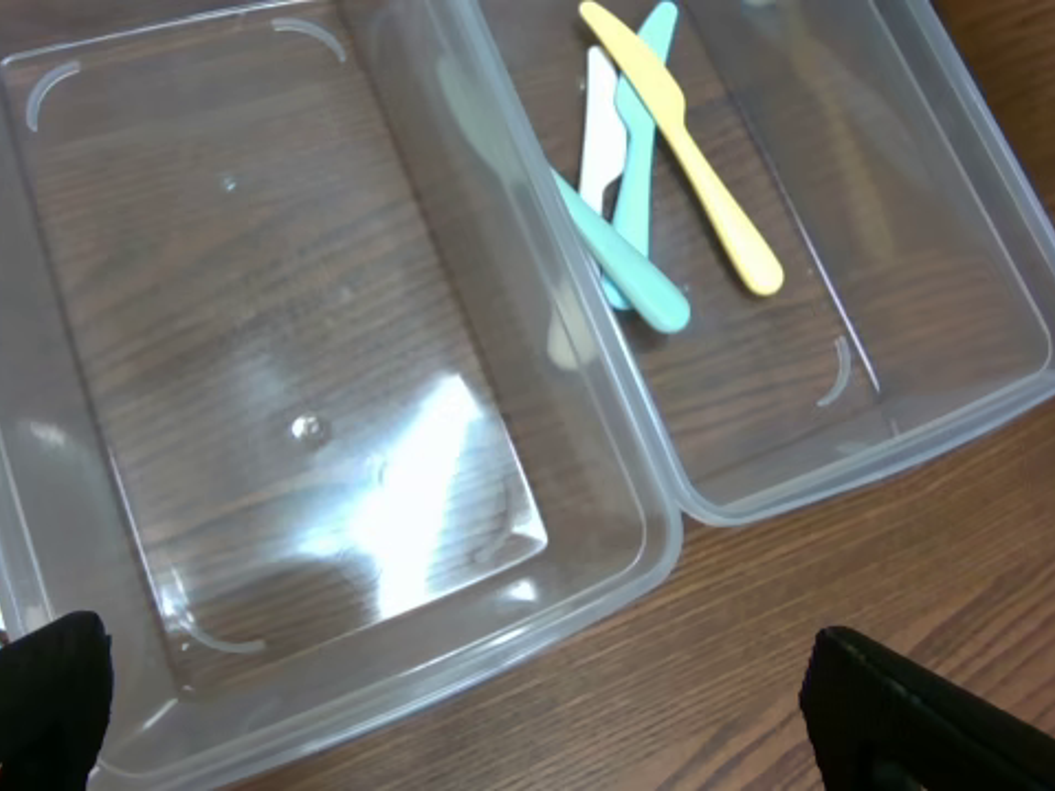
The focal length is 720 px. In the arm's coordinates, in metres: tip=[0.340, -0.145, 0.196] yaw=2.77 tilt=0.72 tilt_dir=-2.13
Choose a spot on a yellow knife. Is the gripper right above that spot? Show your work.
Yellow knife: pixel (754, 260)
Spot straight below the gripper: (377, 604)
Error right in the image: about 0.173 m
Error up in the image: about 0.159 m
Image right, in the arm's axes = (cos(yaw), sin(yaw)) = (cos(2.77), sin(2.77)) = (-0.932, 0.363)
Image up, in the arm's axes = (-sin(yaw), cos(yaw)) = (-0.363, -0.932)
Move = error right * image right + error up * image up = 0.173 * (-0.932, 0.363) + 0.159 * (-0.363, -0.932) = (-0.219, -0.085) m
New position = tip + move = (0.340, -0.145) + (-0.219, -0.085) = (0.121, -0.230) m
Length of the move = sqrt((-0.219)^2 + (-0.085)^2) = 0.235 m
Lined up (within 0.02 m)? 0.235 >= 0.02, so no
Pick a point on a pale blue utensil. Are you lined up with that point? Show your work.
Pale blue utensil: pixel (658, 31)
Spot straight below the gripper: (377, 604)
Error right in the image: about 0.133 m
Error up in the image: about 0.286 m
Image right, in the arm's axes = (cos(yaw), sin(yaw)) = (cos(2.77), sin(2.77)) = (-0.932, 0.363)
Image up, in the arm's axes = (-sin(yaw), cos(yaw)) = (-0.363, -0.932)
Move = error right * image right + error up * image up = 0.133 * (-0.932, 0.363) + 0.286 * (-0.363, -0.932) = (-0.228, -0.218) m
New position = tip + move = (0.340, -0.145) + (-0.228, -0.218) = (0.112, -0.363) m
Length of the move = sqrt((-0.228)^2 + (-0.218)^2) = 0.315 m
Lined up (within 0.02 m)? 0.315 >= 0.02, so no
